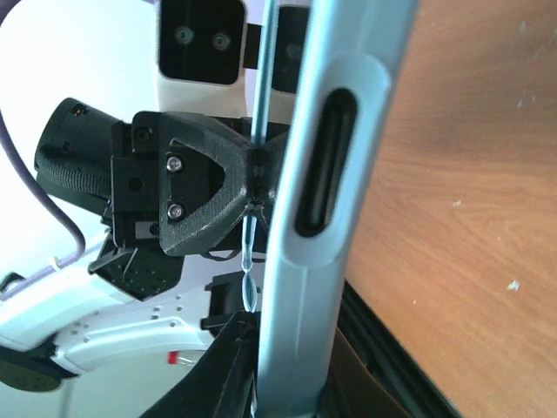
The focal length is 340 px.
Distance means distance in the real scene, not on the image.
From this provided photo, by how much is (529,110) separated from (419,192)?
0.115 metres

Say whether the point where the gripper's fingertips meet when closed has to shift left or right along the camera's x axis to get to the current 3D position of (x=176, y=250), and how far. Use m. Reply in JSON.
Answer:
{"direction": "left", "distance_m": 0.047}

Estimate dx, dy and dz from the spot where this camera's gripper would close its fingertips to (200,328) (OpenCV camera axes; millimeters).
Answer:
(-84, 97, 266)

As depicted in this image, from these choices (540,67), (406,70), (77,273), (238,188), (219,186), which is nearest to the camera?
(238,188)

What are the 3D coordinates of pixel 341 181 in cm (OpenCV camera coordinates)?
(0.9, -0.4, 4.9)

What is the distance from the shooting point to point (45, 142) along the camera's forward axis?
0.213 m

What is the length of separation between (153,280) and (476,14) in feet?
1.217

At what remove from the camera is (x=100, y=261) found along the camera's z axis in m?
0.291

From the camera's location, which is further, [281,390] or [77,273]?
[77,273]

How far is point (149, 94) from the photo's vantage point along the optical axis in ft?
1.981

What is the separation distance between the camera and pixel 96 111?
230 mm

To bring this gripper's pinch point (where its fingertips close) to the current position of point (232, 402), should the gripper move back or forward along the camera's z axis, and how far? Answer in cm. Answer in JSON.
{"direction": "back", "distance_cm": 3.6}

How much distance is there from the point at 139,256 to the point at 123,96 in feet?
1.418

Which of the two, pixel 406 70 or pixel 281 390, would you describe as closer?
pixel 281 390

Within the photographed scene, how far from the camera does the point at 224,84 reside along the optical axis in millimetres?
177

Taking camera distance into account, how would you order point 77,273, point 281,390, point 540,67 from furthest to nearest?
point 77,273, point 540,67, point 281,390

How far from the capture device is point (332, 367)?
63 millimetres

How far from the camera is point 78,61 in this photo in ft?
1.858

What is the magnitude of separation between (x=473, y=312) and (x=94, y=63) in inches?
25.37

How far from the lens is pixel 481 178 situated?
259 millimetres

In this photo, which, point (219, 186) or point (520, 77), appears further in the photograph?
point (520, 77)

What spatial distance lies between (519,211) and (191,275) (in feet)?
1.113

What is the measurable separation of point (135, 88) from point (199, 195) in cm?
53.3

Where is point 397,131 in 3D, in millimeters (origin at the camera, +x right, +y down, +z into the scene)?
(137, -87, 389)

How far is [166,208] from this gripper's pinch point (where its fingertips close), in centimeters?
8.2

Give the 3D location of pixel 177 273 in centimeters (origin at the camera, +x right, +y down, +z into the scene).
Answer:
(-8.5, 5.6, 28.8)

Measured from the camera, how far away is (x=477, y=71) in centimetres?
28.7
